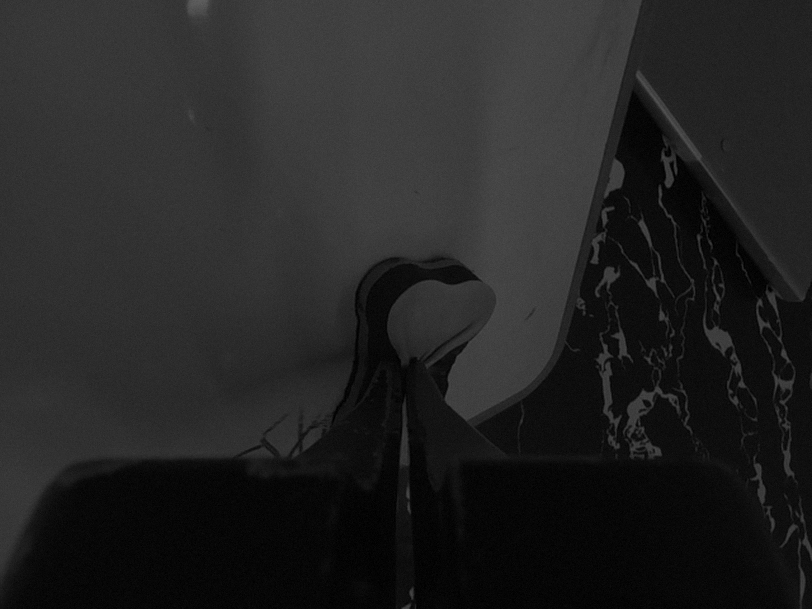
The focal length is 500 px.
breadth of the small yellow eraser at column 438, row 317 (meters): 0.032
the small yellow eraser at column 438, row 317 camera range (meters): 0.140
